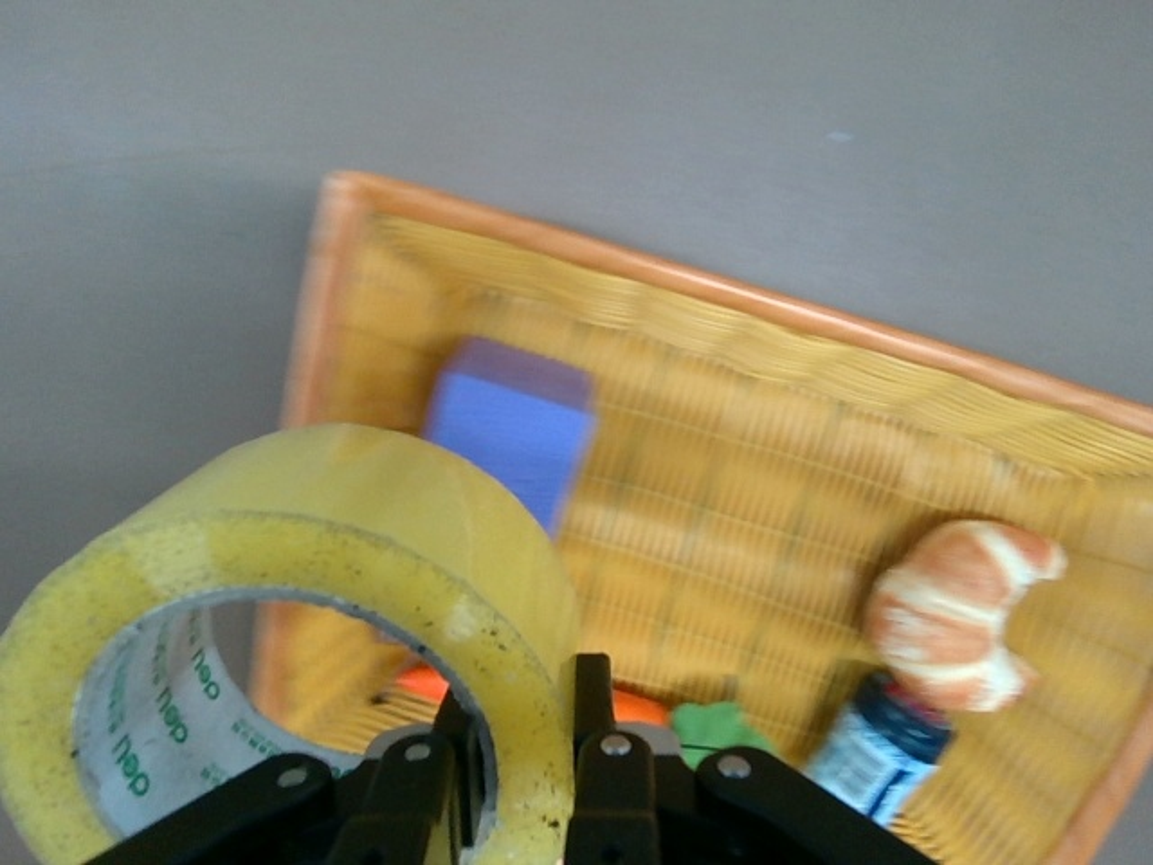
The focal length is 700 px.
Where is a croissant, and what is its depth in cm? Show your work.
Location: (939, 608)
Edge pixels: (933, 707), (983, 521)
Span in pixels = √((983 − 933)² + (707 − 521)²) = 193 px
Physical span ≈ 9.1 cm
Depth = focal length × physical span / span in pixels = 700 × 9.1 / 193 = 33.0 cm
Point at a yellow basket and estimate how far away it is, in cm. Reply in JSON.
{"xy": [786, 440], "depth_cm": 33.6}
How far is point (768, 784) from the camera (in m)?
0.10
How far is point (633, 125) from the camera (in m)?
0.31
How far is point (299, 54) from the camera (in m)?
0.30
